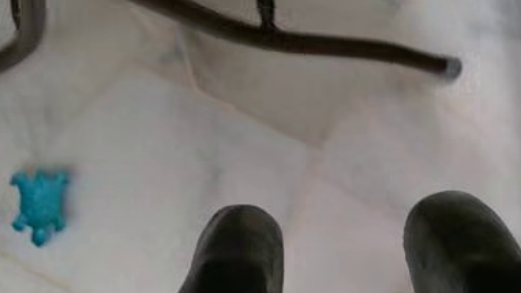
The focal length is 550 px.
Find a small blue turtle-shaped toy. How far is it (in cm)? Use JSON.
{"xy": [42, 191], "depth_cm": 67.5}
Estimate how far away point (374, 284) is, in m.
0.656
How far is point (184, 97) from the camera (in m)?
0.681
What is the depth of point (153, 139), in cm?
68.0
